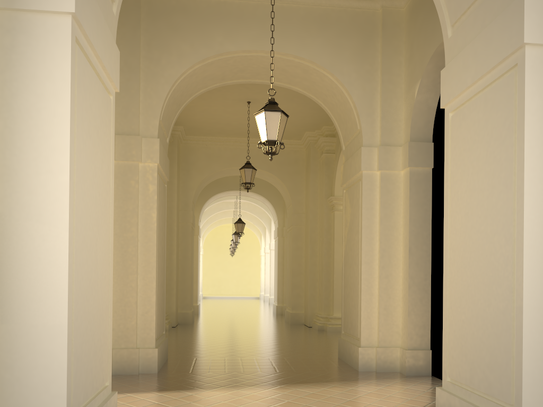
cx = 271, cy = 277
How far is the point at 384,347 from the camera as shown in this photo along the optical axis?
27.0 ft

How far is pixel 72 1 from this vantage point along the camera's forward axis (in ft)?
11.2

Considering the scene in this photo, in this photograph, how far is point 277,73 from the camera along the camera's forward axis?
8988 mm

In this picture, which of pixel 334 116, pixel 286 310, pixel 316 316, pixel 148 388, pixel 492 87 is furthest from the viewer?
pixel 286 310

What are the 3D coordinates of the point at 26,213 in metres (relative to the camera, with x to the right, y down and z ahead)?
(-1.80, -0.47, 3.42)

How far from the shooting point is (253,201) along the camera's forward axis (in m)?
26.4

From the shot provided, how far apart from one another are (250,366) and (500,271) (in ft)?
17.6

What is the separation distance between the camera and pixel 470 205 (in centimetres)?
466

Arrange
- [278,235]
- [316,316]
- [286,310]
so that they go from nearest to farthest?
[316,316], [286,310], [278,235]

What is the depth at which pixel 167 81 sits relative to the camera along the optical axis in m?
7.96

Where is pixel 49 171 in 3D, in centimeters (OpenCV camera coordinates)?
(-164, -78, 344)

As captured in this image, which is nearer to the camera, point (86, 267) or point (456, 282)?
point (86, 267)

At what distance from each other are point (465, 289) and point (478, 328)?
0.44 meters

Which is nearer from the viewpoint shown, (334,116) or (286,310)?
(334,116)

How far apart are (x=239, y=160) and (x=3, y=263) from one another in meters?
13.8

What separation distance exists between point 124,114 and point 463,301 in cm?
614

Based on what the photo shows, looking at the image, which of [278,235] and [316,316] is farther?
[278,235]

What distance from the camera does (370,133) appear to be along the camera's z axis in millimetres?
8318

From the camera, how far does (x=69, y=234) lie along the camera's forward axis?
3.46 meters

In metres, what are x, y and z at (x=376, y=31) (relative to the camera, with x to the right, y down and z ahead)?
(1.88, -4.42, 8.33)

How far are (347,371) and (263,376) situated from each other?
5.15ft

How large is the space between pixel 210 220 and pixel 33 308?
3072cm

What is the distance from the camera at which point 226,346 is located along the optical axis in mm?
11038
